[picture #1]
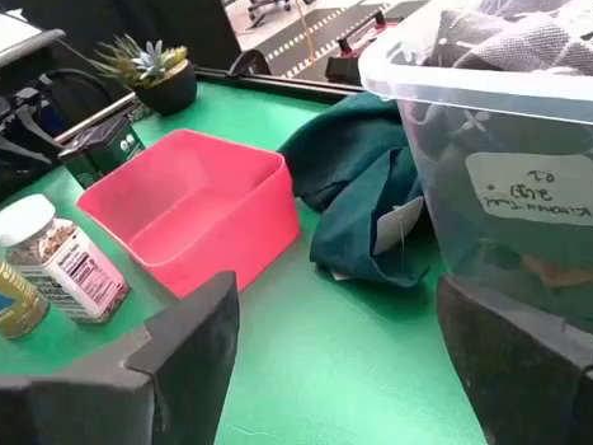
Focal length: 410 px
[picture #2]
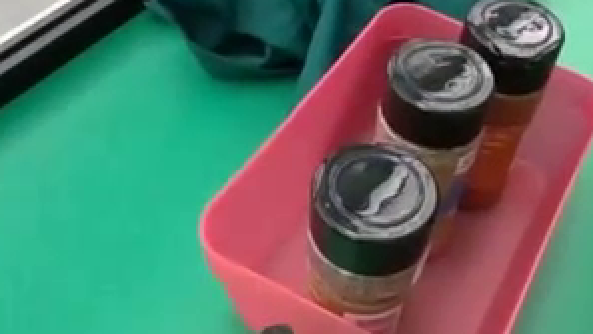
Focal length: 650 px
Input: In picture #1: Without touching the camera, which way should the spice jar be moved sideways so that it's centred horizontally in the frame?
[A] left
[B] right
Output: [B] right
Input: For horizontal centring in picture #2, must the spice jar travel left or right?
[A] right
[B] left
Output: [B] left
